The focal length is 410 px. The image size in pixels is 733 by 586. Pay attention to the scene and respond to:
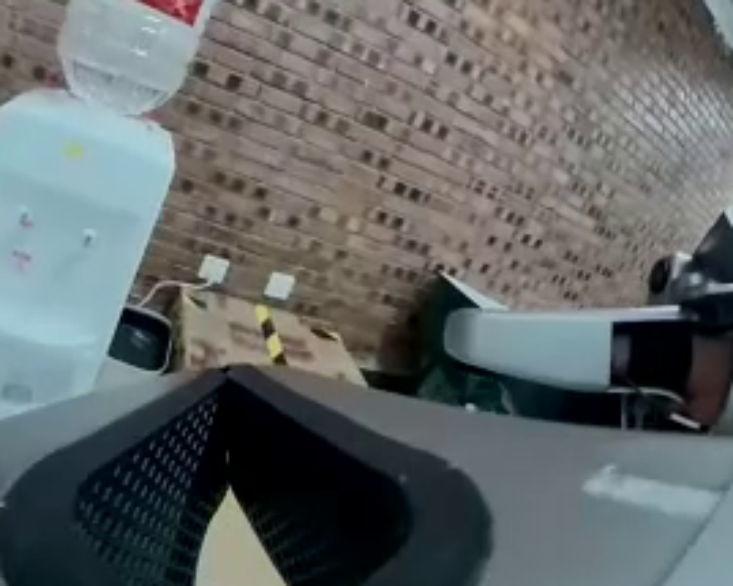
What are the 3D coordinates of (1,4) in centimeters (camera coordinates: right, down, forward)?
(-92.2, -70.9, 59.2)

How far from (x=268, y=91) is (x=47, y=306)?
2.730ft

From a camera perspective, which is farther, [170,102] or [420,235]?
[420,235]

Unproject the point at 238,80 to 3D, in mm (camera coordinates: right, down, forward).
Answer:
(-335, -586, 1006)

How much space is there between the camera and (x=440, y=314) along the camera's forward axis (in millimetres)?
1531

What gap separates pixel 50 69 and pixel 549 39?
173.5cm

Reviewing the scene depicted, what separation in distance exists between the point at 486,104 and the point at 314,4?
727mm

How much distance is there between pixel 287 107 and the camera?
111.3 cm

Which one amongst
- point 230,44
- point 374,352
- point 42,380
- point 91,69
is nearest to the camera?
point 91,69

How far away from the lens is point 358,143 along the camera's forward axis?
4.180 feet

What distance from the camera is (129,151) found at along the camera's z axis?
0.508 m

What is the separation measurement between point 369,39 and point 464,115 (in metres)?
0.458

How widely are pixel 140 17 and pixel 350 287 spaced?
122.4cm

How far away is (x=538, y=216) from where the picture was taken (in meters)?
1.823

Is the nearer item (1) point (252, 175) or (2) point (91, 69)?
(2) point (91, 69)

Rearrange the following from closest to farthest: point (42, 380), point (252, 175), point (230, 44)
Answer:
point (42, 380) < point (230, 44) < point (252, 175)

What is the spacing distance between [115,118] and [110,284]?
29.1 centimetres

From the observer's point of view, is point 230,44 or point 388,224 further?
point 388,224

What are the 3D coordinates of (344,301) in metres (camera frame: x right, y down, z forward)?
(-0.079, 0.031, 1.599)

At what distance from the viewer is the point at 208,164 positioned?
3.626ft

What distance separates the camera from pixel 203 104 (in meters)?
1.001

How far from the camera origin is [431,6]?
1.136 metres

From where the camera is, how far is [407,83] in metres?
1.236
